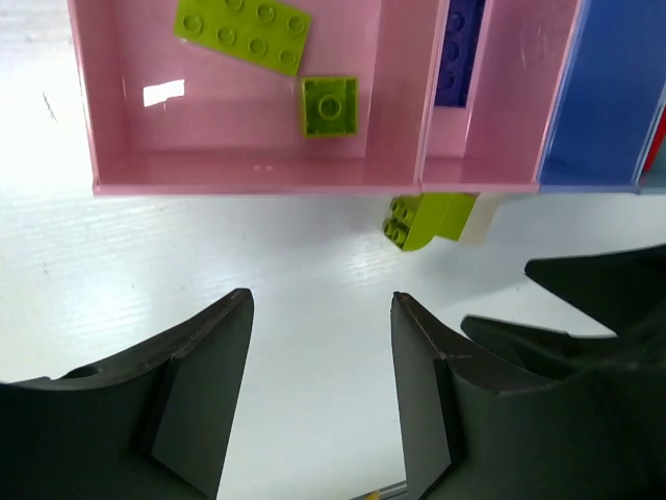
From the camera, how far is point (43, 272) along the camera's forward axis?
0.24 meters

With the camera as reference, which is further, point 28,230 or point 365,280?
point 365,280

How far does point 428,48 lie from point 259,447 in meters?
0.32

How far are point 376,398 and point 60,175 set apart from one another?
0.938 ft

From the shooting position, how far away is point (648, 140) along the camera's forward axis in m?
0.24

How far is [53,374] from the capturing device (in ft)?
0.88

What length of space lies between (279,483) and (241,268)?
0.22m

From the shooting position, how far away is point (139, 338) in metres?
0.27

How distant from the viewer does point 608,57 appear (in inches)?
10.31

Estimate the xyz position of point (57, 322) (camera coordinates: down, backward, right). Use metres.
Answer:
(0.043, -0.255, -0.174)

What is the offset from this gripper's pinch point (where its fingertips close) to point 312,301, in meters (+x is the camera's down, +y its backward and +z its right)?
(0.018, -0.152, -0.009)

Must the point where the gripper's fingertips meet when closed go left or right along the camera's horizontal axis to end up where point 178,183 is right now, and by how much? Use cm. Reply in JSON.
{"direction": "left", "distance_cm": 6.3}

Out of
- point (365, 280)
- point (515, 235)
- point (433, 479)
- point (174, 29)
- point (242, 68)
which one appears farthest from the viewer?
point (515, 235)

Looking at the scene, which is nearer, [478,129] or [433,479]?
[433,479]

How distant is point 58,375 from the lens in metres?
0.27

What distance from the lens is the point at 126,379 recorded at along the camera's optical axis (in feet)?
0.22

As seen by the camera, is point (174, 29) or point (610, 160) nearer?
point (174, 29)

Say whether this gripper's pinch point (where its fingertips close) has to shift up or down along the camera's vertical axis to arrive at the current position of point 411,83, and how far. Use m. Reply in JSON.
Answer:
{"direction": "up", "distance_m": 0.103}

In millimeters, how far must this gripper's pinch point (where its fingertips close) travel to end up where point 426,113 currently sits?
110

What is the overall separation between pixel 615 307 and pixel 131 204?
0.29 meters

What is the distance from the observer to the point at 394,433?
0.38m

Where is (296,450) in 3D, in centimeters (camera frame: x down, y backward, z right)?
(17.1, -35.4, -3.2)

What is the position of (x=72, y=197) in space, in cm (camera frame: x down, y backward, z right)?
(-3.2, -23.1, -14.9)

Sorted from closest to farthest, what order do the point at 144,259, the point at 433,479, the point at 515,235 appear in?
the point at 433,479, the point at 144,259, the point at 515,235

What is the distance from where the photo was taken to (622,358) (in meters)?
0.14

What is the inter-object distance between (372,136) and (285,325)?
0.15 meters

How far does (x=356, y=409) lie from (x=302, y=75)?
0.885ft
